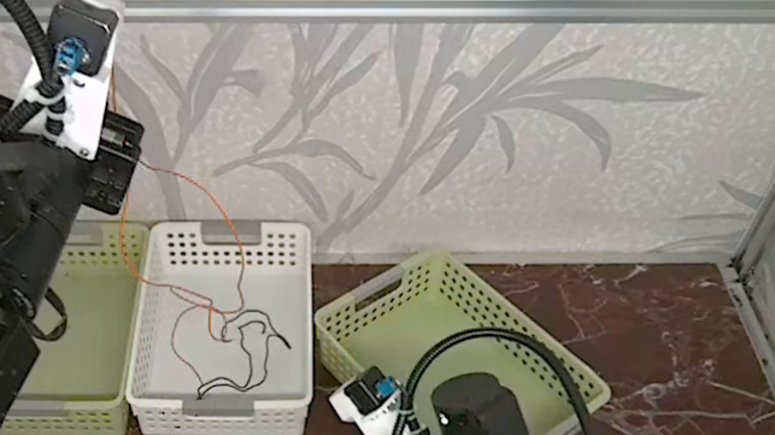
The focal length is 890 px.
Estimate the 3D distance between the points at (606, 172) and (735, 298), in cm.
25.9
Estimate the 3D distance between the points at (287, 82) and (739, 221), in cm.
66.3
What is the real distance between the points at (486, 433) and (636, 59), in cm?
59.8
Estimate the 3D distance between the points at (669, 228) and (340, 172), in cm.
48.0
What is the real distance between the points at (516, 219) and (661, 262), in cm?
21.8
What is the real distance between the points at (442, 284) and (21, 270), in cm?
76.3
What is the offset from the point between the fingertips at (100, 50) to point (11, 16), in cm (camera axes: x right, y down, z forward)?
-1.0, 3.6, -16.2
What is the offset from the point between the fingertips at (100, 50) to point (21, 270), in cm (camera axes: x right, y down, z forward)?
-2.0, 15.6, -11.0
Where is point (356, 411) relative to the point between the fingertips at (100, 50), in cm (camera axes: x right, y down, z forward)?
18.6, 25.8, 19.2
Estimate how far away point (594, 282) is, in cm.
122.4
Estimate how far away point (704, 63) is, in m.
1.059
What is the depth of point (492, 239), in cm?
123.5
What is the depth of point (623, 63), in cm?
105.6
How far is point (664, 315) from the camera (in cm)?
118.4
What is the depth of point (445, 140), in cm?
113.9
